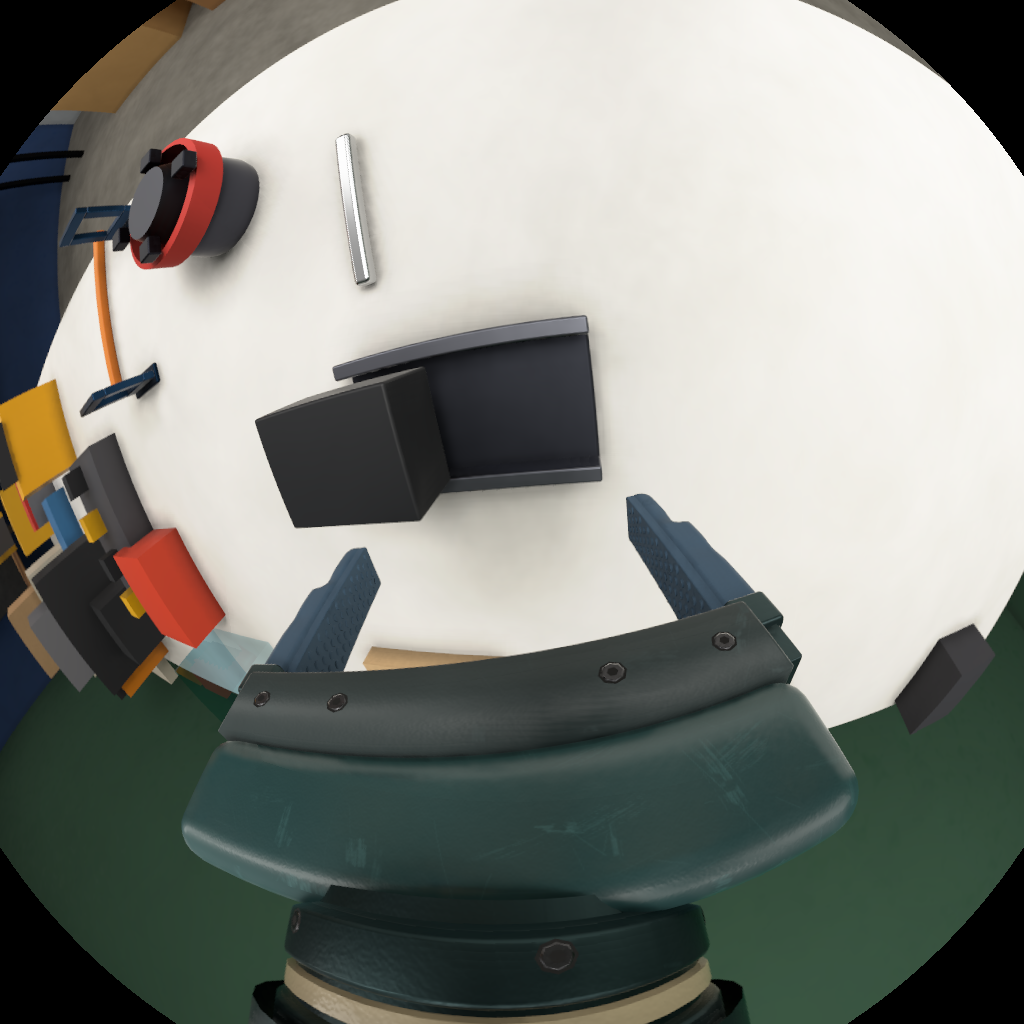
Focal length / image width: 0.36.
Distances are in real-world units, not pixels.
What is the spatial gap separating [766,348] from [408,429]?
0.250m

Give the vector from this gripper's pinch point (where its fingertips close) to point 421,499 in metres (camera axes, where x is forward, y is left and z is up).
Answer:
(0.047, 0.043, 0.020)

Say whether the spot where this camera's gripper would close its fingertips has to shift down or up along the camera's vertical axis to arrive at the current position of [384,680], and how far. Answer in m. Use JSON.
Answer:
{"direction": "down", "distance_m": 0.019}

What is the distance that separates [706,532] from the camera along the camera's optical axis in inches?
11.12

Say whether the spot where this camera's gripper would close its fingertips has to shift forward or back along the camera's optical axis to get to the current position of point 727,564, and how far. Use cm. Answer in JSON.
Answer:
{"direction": "back", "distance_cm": 6.1}

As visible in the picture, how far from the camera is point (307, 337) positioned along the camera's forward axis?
0.827 feet

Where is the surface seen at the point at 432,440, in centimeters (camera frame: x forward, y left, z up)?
(21.8, 4.8, 4.3)

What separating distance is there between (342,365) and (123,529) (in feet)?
1.870

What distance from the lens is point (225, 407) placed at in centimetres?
29.6

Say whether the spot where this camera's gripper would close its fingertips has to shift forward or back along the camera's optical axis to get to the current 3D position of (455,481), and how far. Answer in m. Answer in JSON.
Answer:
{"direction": "forward", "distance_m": 0.109}

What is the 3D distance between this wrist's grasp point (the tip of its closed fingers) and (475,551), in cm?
18.0

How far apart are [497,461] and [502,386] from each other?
57mm

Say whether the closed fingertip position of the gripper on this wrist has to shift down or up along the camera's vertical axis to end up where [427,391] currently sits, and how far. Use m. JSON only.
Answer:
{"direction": "up", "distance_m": 0.086}

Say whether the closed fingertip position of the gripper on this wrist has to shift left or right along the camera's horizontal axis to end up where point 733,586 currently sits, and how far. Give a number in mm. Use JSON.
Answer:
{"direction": "right", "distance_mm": 64}

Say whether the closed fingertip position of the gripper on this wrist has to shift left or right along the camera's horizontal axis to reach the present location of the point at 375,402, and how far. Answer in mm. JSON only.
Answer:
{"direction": "left", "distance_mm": 60}

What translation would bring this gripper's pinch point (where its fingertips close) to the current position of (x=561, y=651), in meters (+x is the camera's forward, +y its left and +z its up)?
(-0.090, -0.015, -0.012)

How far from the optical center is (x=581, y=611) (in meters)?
0.345

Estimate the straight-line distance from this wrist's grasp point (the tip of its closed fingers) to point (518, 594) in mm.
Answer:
205

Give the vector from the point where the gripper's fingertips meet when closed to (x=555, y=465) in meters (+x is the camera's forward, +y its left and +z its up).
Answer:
(0.099, -0.036, 0.045)

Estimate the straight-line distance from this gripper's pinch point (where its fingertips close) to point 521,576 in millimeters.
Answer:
189
